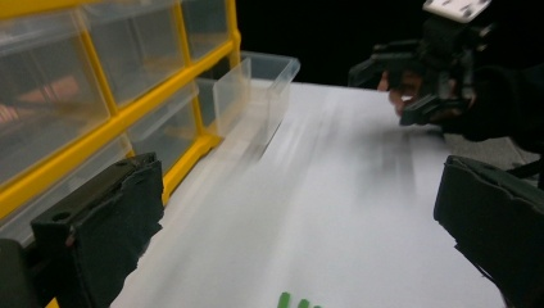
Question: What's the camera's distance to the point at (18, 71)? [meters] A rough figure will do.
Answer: Roughly 0.16 m

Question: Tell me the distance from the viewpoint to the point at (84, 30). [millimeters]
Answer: Roughly 188 mm

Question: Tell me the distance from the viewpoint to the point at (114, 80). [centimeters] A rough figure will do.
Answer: Roughly 23 cm

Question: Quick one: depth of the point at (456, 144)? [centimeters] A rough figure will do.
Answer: Roughly 145 cm

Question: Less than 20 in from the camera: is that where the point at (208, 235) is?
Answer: Yep

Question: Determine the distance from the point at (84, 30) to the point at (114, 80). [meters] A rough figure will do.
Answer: Roughly 0.05 m

